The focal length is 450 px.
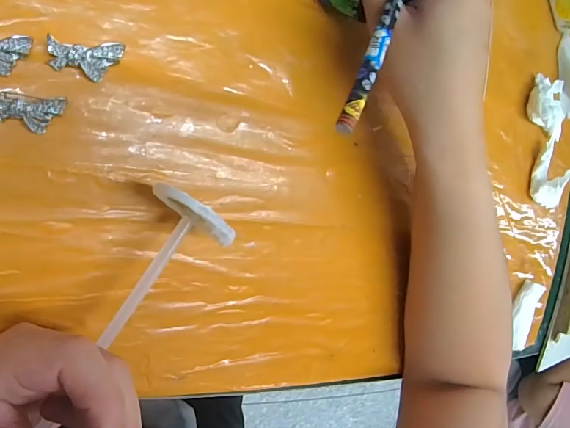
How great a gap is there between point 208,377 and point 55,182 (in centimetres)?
13.6

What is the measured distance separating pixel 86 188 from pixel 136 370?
0.321ft

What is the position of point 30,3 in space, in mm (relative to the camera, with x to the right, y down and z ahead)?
(-98, -94, 154)

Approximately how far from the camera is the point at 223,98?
0.694 ft

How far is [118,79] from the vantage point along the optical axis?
181 millimetres

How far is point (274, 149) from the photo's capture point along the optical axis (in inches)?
9.13

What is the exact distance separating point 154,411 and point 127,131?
259 millimetres

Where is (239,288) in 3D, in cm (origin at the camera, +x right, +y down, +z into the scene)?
(-2.4, 3.9, 23.7)

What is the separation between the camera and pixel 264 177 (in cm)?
23.2

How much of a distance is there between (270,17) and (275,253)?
0.125m

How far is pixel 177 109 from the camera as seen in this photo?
19.8 centimetres

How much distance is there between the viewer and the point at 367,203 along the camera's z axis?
27.7 cm

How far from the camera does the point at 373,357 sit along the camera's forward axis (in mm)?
313

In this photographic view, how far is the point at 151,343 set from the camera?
0.701 ft

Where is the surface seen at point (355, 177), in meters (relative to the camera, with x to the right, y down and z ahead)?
(0.043, -0.022, 0.268)

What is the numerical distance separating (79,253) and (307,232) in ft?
0.411

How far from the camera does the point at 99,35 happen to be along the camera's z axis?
0.573ft

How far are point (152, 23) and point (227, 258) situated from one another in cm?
12.1
